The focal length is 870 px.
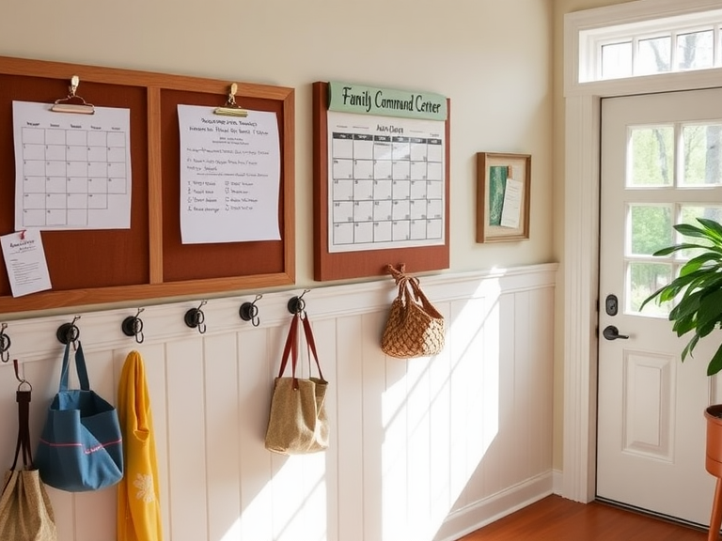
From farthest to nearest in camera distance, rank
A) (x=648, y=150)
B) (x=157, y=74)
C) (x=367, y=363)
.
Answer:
(x=648, y=150), (x=367, y=363), (x=157, y=74)

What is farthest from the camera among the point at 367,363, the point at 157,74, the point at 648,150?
the point at 648,150

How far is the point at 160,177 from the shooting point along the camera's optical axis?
2421 mm

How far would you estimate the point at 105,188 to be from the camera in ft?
7.63

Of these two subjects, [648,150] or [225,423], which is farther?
[648,150]

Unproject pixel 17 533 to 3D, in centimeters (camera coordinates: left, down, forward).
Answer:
(82, 63, 210)

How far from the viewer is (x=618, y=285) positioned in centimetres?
370

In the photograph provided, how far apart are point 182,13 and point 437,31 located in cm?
112

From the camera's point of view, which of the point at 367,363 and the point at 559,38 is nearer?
the point at 367,363

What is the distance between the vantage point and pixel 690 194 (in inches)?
136

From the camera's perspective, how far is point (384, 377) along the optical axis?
3.12 metres

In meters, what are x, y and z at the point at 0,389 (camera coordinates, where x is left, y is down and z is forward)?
(0.89, 0.29, 2.17)

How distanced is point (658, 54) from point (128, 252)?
2327 millimetres

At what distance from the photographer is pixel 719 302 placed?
2956 millimetres

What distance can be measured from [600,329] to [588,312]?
0.10 meters

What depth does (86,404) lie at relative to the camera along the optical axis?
2.27 m

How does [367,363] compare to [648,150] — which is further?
[648,150]

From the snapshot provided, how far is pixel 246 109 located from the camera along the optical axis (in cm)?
261

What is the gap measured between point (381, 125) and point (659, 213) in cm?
131

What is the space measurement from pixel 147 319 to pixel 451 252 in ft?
4.42

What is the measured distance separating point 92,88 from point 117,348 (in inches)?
27.2

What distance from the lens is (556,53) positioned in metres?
3.78

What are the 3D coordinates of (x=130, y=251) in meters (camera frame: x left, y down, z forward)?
(0.63, -0.05, 2.39)
